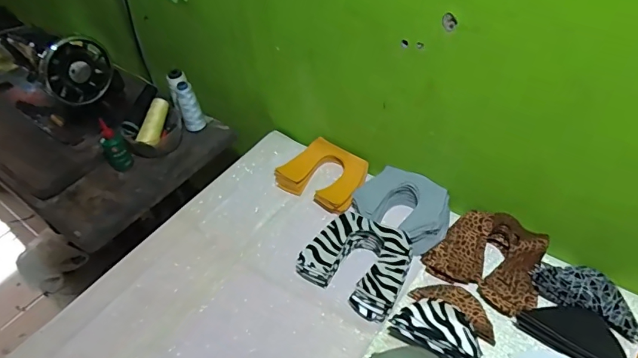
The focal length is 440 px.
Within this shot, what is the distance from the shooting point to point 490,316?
63.2 cm

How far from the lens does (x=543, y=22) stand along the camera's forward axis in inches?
21.26

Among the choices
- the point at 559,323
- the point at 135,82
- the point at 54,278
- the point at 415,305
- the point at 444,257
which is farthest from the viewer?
the point at 54,278

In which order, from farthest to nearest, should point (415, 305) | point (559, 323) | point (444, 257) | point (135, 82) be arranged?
point (135, 82) > point (559, 323) > point (444, 257) > point (415, 305)

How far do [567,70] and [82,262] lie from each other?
62.41 inches

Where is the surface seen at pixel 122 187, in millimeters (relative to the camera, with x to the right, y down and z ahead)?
(-402, 16, 908)

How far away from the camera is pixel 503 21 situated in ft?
1.804

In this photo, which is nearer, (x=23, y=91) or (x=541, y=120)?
(x=541, y=120)

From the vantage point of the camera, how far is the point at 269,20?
0.772 metres

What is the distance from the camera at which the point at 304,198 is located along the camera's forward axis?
0.824 metres

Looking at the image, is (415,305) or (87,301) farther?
(87,301)

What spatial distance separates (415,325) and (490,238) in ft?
0.741

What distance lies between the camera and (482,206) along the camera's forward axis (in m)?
0.723

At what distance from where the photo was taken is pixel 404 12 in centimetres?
58.8

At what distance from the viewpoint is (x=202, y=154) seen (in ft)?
3.064

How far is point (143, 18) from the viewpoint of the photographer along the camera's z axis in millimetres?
972

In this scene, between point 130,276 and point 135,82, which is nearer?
point 130,276

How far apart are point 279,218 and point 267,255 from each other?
0.254 feet

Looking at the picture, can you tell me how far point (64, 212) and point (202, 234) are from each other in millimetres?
301

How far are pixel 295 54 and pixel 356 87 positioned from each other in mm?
135

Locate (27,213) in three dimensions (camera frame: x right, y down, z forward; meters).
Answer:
(-1.175, 0.138, 1.790)

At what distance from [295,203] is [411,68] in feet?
1.059

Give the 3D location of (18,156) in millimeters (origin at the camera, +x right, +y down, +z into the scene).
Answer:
(-621, -46, 918)
